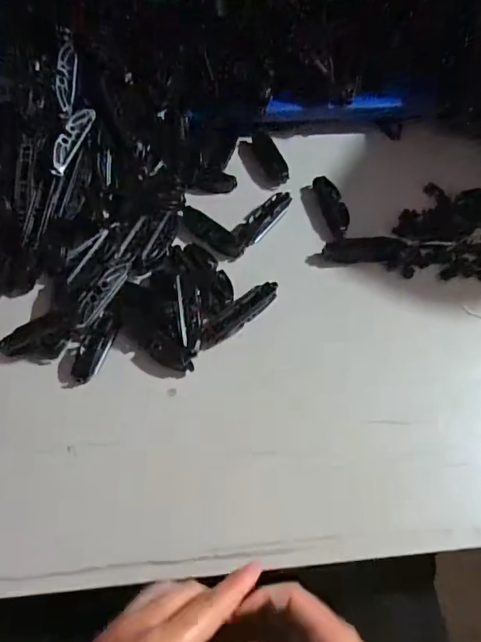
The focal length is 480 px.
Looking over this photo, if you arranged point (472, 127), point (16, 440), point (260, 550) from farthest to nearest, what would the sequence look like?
point (472, 127) > point (16, 440) > point (260, 550)

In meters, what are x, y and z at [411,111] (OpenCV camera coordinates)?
(0.197, -0.242, 0.556)

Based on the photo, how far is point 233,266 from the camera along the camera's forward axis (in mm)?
453

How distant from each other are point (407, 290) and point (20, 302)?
0.36 meters

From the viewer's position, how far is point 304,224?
0.49m

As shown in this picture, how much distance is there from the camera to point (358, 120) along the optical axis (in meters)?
0.56

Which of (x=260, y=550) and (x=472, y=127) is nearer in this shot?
(x=260, y=550)

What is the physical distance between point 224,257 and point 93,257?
120 millimetres

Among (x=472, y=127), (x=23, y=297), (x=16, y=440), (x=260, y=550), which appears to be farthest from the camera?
(x=472, y=127)

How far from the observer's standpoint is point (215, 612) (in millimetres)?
271

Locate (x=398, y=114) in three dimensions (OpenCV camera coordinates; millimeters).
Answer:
(183, -239, 559)

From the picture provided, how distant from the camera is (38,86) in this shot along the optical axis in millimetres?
460

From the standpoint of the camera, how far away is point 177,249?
0.46 meters

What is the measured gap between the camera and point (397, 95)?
21.65 inches

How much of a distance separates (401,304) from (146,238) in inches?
9.90

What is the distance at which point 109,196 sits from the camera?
1.519 feet

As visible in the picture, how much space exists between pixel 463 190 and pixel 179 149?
12.15 inches

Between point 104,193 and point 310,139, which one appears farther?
point 310,139

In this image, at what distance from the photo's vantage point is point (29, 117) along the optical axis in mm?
455

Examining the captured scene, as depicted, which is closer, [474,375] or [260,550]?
[260,550]

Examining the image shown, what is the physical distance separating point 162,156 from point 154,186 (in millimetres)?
34

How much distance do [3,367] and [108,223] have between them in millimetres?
159

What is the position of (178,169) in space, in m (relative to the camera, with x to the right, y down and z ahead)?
(-0.064, -0.156, 0.497)
